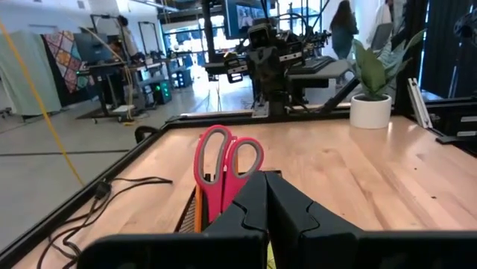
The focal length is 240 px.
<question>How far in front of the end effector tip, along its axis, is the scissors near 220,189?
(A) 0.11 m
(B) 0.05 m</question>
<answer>A</answer>
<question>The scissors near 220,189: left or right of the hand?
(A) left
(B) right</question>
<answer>A</answer>
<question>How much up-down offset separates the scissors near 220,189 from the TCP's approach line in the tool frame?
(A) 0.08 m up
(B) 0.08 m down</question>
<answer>B</answer>
